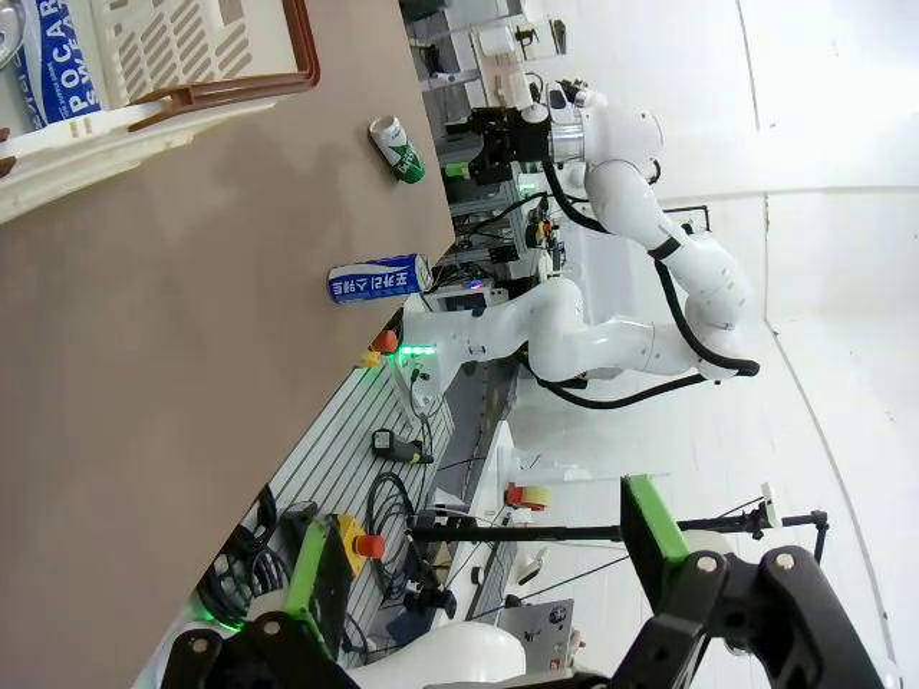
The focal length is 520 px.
In camera coordinates, the blue can at [397, 276] has a depth of 25.9 in.
The estimated width of the blue can at [397, 276] is 1.9 in.
